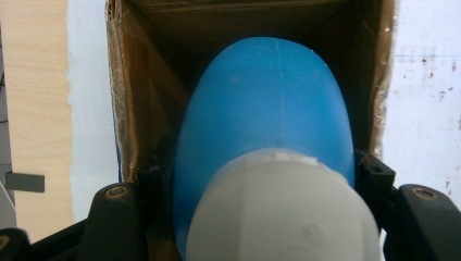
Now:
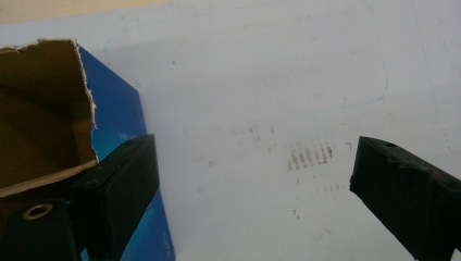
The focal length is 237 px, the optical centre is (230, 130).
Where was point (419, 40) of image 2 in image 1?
out of view
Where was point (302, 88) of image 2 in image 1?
out of view
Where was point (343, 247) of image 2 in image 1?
out of view
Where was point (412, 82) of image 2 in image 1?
out of view
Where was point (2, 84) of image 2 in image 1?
out of view
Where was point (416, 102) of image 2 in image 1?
out of view
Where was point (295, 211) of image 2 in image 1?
[448, 183]
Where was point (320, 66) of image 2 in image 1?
out of view
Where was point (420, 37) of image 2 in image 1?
out of view
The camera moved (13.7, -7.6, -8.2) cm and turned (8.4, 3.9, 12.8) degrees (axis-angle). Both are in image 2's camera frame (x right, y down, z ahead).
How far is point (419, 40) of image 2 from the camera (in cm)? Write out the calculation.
Same point in image 1: out of view, so can't triangulate
Depth by eye ≈ 37.7 cm
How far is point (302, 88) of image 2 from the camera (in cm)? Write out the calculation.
Same point in image 1: out of view, so can't triangulate
Depth by eye ≈ 35.9 cm
